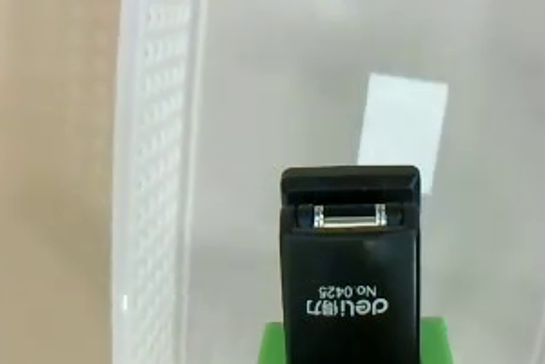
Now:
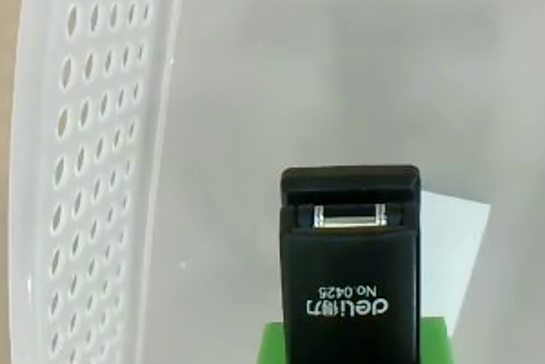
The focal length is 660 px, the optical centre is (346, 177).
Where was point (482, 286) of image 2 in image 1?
[449, 150]
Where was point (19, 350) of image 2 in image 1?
[115, 183]
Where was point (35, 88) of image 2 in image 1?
out of view
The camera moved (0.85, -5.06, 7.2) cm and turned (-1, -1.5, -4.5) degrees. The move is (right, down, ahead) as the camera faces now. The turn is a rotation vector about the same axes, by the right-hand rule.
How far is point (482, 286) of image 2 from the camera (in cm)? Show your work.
Match in image 1: (449, 150)
Lens distortion: small
Corrected for the turn = (449, 150) rotated by (1, 1.5, 4.5) degrees = (469, 147)
Shift in y = 147 - 286 = -139 px
Pixels from centre = 147 - 177 = -30 px
Depth = (focal length * move down - pixels from centre * move ahead) / shift = (660 * (-5.06) - (-30) * 7.2) / (-139) = (-3339.6 - (-216)) / (-139) = -3123.6 / (-139) = 22.5 cm
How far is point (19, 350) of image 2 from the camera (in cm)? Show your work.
Match in image 1: (115, 183)
Lens distortion: too large to triangulate
Depth by eye: about 14.6 cm
